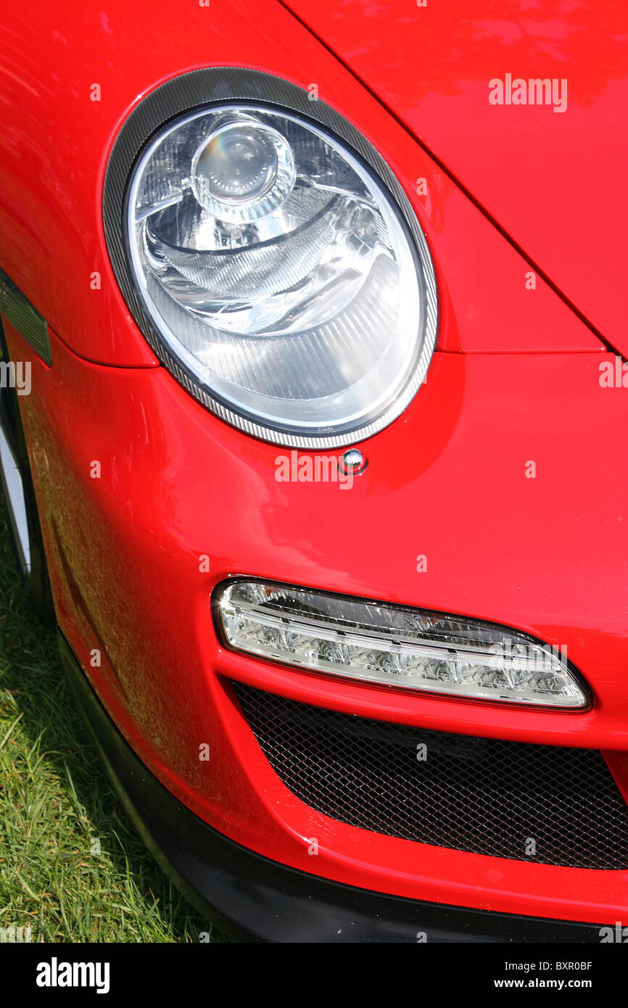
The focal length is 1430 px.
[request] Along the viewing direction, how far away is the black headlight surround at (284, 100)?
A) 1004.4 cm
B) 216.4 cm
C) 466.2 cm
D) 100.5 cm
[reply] D
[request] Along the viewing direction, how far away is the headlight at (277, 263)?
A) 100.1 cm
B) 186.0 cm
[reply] A
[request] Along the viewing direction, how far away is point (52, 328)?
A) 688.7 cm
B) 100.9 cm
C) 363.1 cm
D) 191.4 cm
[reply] B
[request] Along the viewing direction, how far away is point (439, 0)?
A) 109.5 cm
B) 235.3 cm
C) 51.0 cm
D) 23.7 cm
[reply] A
